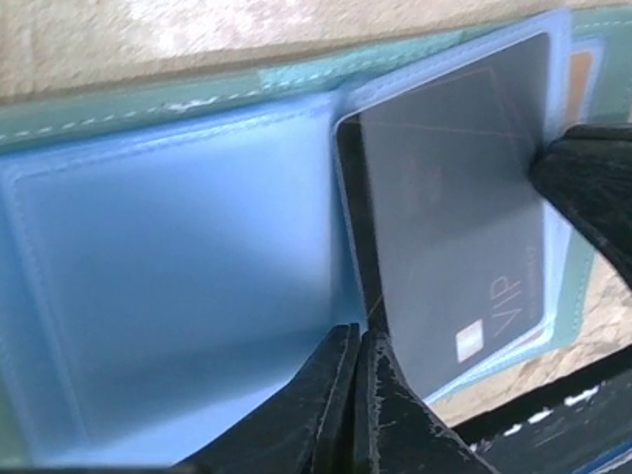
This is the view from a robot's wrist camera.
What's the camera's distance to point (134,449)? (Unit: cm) 14
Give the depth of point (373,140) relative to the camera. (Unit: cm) 13
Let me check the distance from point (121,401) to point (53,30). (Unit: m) 0.07
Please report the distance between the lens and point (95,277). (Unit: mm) 119
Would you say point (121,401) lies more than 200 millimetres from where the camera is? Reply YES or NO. NO
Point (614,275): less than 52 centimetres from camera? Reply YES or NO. YES
